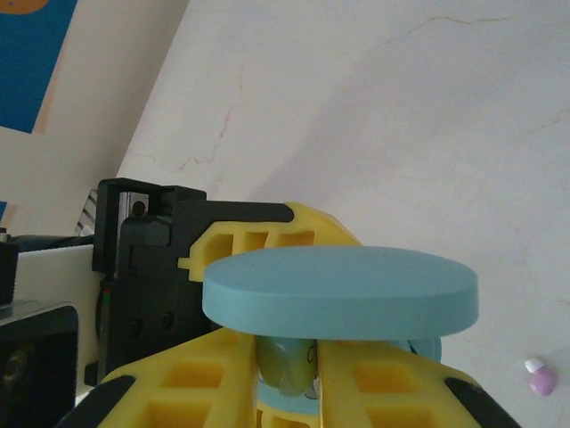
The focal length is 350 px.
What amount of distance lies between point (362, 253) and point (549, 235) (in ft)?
0.94

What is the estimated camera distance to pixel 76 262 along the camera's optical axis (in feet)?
0.39

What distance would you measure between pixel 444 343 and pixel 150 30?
2.132ft

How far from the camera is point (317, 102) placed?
16.61 inches

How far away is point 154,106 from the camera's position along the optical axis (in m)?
0.60

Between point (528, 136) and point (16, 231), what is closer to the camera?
point (528, 136)

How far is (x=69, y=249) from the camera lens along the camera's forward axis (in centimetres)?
11.8

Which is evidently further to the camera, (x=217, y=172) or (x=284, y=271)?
(x=217, y=172)

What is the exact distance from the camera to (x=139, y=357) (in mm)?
120

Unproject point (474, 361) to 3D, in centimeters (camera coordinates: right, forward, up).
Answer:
(16.9, 30.7, -13.1)

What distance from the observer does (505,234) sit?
0.30 meters

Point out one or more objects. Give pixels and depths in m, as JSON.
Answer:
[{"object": "pale blue earbud", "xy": [287, 364], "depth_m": 0.079}, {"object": "lid", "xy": [338, 290], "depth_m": 0.062}]

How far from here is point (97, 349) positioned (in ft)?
0.41

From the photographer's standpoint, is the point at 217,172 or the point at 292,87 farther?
the point at 217,172

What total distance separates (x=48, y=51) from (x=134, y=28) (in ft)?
0.47

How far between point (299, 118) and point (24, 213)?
509 millimetres

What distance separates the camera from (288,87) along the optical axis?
0.45 m

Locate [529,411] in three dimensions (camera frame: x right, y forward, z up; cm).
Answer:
(20.1, 28.3, -16.1)
